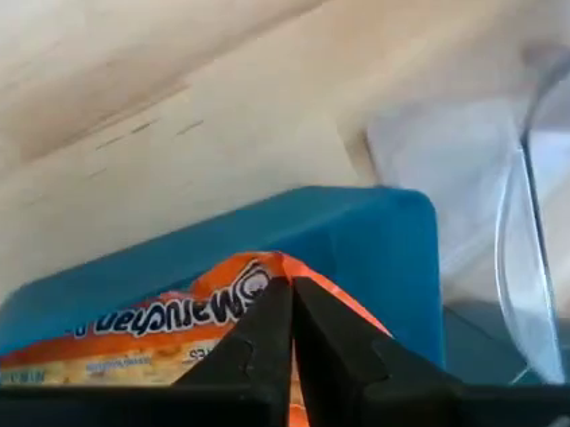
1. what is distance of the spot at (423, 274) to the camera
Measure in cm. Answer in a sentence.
Seen from the camera, the spot at (423, 274) lies at a depth of 19.4 centimetres.
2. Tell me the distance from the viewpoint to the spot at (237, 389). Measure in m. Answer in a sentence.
The camera sees the spot at (237, 389) at a depth of 0.034 metres.
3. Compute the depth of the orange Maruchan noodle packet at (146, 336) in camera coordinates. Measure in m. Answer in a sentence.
Along the camera's viewing axis, the orange Maruchan noodle packet at (146, 336) is 0.132 metres out.
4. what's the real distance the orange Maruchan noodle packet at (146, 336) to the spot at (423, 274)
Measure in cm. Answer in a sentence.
The distance separating the orange Maruchan noodle packet at (146, 336) and the spot at (423, 274) is roughly 12.1 centimetres.
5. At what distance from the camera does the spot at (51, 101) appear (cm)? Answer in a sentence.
The distance between the lens and the spot at (51, 101) is 16.5 centimetres.
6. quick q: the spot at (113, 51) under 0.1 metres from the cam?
No
